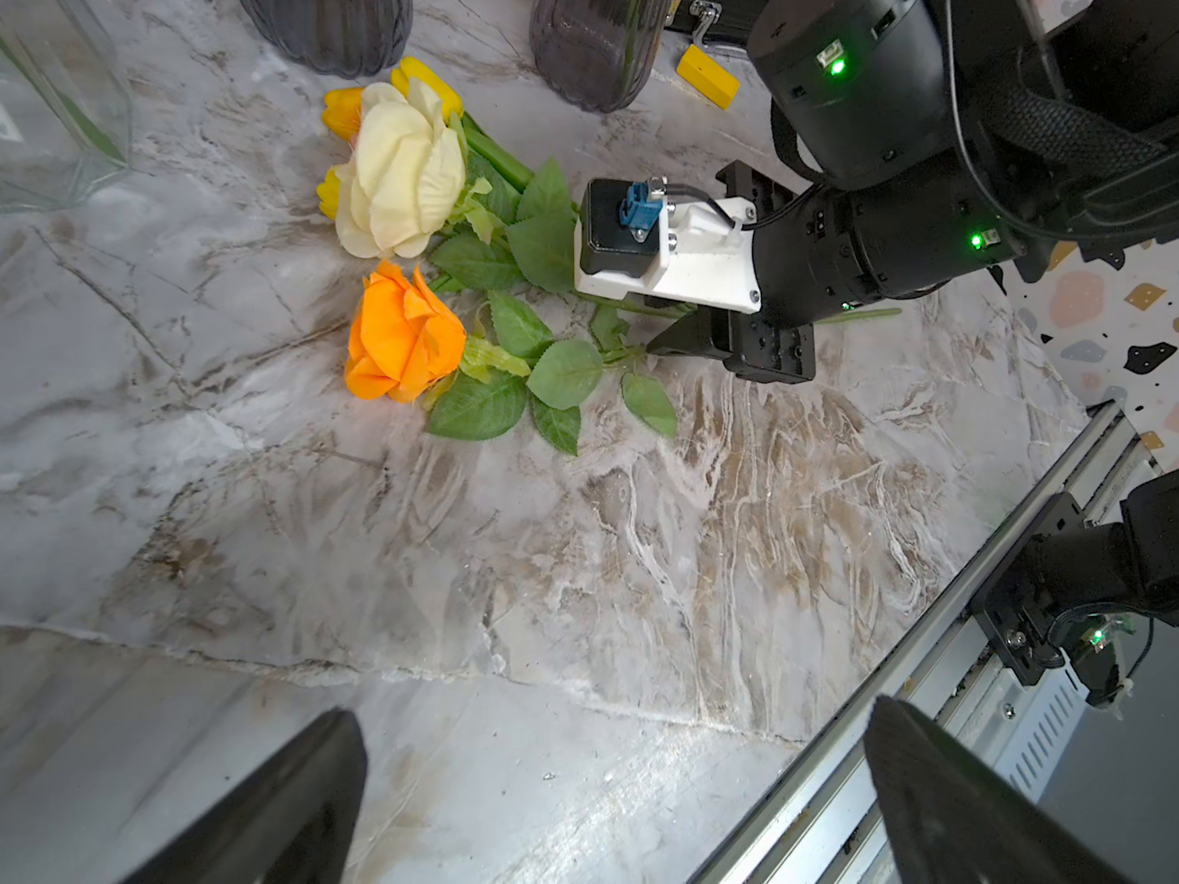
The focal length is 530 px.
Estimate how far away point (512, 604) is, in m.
0.274
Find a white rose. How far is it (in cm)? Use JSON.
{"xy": [403, 172], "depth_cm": 25.1}
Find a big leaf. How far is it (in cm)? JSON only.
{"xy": [571, 367], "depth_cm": 30.5}
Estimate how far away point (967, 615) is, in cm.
40.9
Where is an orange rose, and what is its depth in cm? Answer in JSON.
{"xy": [409, 334], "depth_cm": 25.1}
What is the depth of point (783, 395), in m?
0.407
